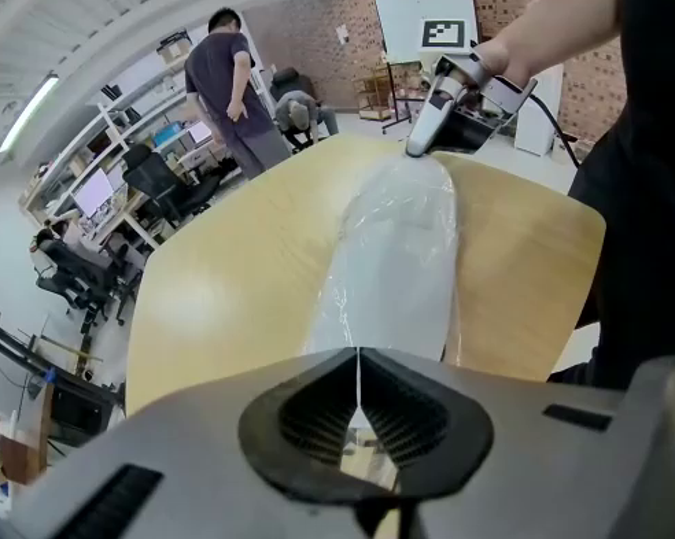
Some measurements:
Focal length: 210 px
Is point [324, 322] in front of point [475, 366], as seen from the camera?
No
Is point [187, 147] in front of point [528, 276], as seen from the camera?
No
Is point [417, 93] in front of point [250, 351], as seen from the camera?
No
